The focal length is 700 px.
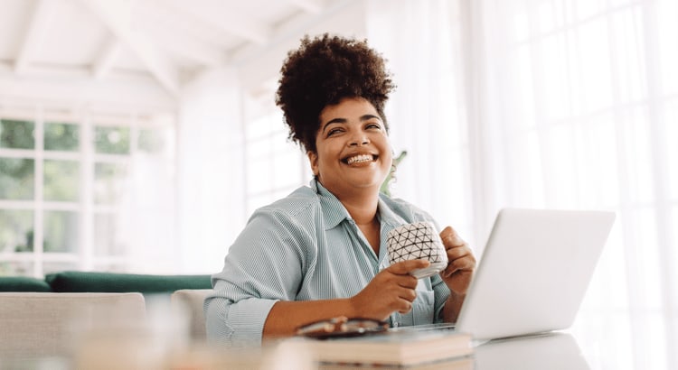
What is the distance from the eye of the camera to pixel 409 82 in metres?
4.34

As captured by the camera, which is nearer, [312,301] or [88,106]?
[312,301]

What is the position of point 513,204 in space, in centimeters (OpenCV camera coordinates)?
(90, 10, 359)

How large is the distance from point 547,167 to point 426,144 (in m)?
0.96

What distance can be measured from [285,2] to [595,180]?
125 inches

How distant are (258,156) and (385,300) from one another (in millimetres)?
5530

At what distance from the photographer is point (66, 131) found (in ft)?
23.0

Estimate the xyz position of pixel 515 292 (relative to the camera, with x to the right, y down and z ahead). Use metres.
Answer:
(0.29, 0.18, 1.15)

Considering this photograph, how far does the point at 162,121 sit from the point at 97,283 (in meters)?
5.42

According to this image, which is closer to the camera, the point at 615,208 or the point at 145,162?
the point at 615,208

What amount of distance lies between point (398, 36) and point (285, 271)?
3.32 metres

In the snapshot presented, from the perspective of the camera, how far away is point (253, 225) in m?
1.42

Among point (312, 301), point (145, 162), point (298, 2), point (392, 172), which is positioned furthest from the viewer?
point (145, 162)

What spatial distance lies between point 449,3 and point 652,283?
80.8 inches

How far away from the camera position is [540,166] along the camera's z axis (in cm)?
349

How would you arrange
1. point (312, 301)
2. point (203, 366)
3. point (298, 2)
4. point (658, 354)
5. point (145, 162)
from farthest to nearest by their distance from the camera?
point (145, 162) > point (298, 2) > point (658, 354) > point (312, 301) > point (203, 366)

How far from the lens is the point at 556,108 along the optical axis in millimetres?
3410

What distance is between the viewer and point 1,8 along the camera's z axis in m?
5.46

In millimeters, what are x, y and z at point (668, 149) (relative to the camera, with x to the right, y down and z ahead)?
(1352, -147, 2865)

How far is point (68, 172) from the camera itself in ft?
22.9

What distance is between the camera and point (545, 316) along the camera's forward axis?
1.28 meters

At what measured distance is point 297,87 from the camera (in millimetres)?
1675
